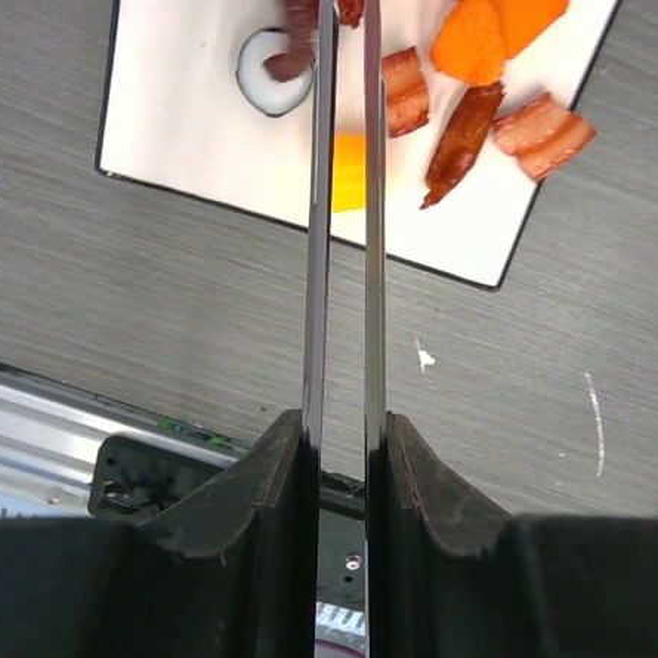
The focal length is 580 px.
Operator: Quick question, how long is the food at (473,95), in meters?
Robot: About 0.06 meters
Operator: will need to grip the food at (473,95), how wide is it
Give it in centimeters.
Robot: About 2 centimeters
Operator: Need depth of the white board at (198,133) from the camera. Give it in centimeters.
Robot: About 28 centimeters
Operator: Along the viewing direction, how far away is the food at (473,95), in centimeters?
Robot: About 26 centimeters
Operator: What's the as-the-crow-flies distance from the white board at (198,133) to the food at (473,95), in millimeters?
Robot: About 130 millimeters
